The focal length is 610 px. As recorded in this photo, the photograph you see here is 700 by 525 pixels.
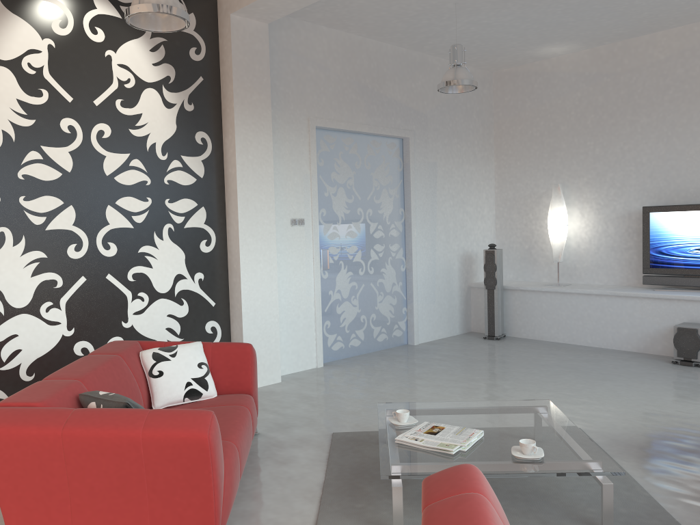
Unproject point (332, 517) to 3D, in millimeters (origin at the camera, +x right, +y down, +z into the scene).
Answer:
(-85, 1246, 2967)

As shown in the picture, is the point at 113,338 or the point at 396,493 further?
the point at 113,338

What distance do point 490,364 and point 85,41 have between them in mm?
4647

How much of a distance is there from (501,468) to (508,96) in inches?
251

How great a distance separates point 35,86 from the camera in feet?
14.4

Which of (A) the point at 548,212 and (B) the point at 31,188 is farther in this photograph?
(A) the point at 548,212

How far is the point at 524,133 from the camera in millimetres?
8010

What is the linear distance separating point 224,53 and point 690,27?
4943mm

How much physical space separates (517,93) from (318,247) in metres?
3.78

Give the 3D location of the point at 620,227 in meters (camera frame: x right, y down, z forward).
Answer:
(3.20, -0.42, 7.17)

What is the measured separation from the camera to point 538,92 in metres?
7.83

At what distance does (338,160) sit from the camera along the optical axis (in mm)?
6525

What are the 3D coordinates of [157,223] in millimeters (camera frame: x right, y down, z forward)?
(-1598, -321, 5036)

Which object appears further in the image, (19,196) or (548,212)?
(548,212)

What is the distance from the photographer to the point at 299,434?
13.8 feet

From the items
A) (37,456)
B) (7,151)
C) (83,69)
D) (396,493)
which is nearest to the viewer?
(37,456)

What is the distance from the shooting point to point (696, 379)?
211 inches

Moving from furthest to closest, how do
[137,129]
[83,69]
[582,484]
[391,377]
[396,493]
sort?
1. [391,377]
2. [137,129]
3. [83,69]
4. [582,484]
5. [396,493]

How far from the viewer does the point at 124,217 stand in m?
4.85

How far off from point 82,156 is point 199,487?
10.2 feet

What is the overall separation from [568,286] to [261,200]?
3980mm

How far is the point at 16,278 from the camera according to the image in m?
4.32

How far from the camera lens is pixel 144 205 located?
16.3ft
